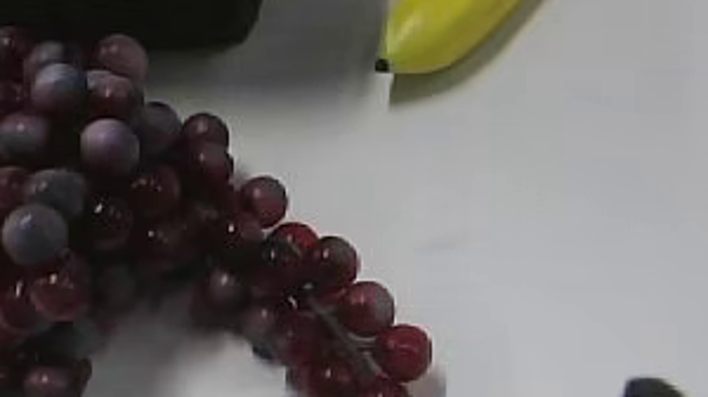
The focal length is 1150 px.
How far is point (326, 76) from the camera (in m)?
0.470
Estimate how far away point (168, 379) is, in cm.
39.3
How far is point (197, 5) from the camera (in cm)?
44.2
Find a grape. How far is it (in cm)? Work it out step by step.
Position in the image: (36, 232)
Opposite edges: (1, 235), (67, 235)
Apparent size = 67 − 1 = 66 px
Actual size ≈ 1.8 cm
Distance from the camera = focal length × actual size ÷ apparent size = 1150 × 1.8 ÷ 66 = 31.4 cm
